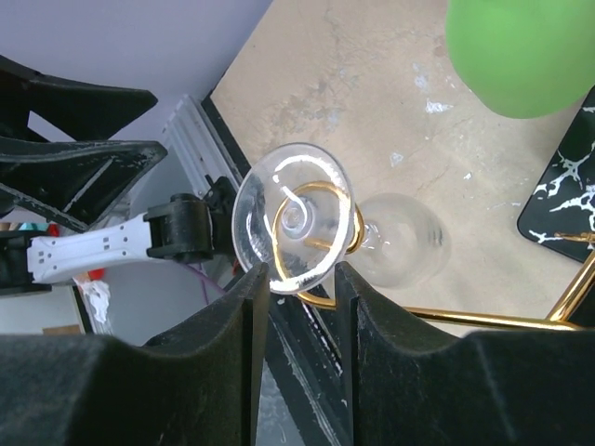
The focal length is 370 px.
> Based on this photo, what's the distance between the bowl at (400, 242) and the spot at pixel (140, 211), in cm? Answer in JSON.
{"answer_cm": 58.3}
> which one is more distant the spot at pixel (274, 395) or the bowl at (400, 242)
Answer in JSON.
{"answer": "spot at pixel (274, 395)"}
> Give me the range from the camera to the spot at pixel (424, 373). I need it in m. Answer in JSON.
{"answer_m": 0.046}
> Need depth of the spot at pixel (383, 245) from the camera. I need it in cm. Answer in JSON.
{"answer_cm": 42.6}
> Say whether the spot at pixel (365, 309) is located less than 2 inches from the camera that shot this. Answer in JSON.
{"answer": false}
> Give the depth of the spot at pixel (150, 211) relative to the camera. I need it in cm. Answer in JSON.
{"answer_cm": 46.8}
